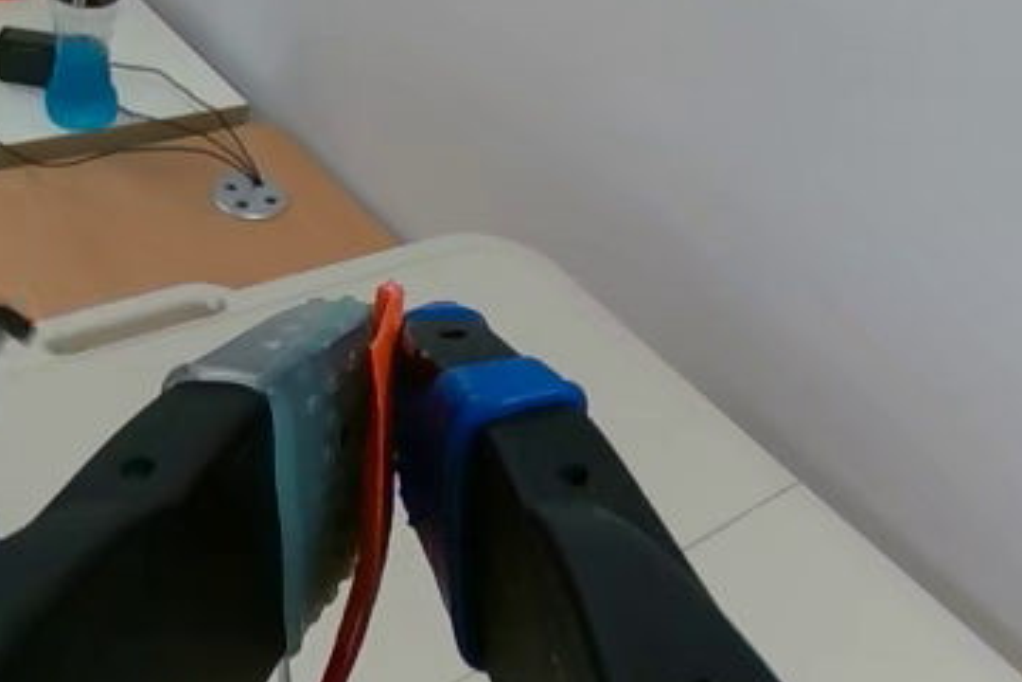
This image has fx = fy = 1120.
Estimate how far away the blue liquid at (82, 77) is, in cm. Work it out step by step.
Actual size ~ 8.8 cm
Edges: (82, 38), (82, 129)
Apparent size = 129 - 38 = 91 px
Distance = focal length * actual size / apparent size = 1120 * 8.8 / 91 = 108.3 cm
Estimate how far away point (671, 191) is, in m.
0.819
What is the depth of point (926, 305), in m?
0.688
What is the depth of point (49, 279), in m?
0.931
